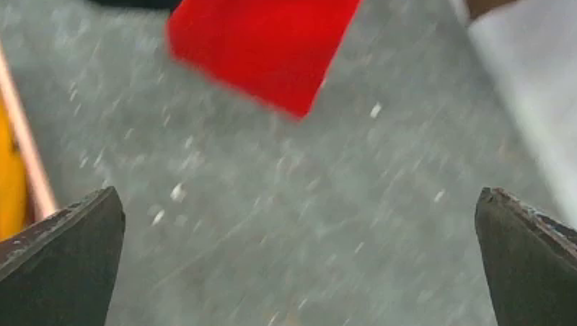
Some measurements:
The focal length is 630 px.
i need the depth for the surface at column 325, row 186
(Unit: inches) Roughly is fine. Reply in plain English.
I'd say 21 inches.
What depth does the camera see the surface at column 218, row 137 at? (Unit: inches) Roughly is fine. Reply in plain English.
About 21 inches from the camera.
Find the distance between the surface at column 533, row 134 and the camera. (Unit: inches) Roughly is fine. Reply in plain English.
The depth is 25 inches.
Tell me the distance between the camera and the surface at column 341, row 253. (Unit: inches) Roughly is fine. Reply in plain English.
It's 20 inches away.
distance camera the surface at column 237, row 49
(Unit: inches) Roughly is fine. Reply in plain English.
Looks like 10 inches.
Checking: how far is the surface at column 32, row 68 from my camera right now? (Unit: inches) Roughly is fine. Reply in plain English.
Around 20 inches.
